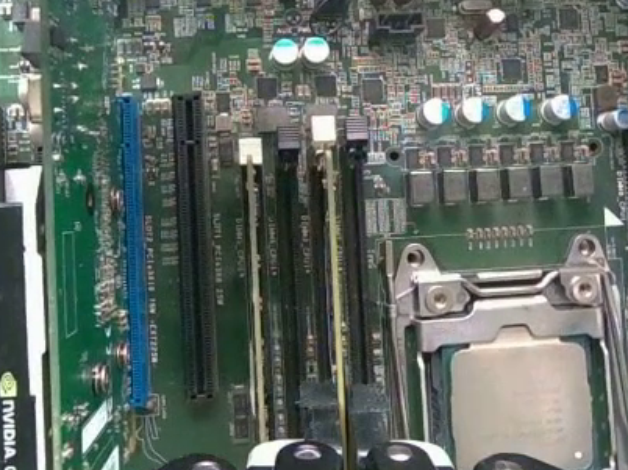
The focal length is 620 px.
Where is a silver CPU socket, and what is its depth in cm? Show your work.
Pixel: (527, 378)
Opposite edges: (399, 377), (627, 364)
Span in pixels = √((627 − 399)² + (377 − 364)²) = 228 px
True span ≈ 7.3 cm
Distance = focal length × true span ÷ span in pixels = 620 × 7.3 ÷ 228 = 19.9 cm
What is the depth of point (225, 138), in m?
0.193
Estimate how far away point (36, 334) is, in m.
0.118
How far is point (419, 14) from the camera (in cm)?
18.8
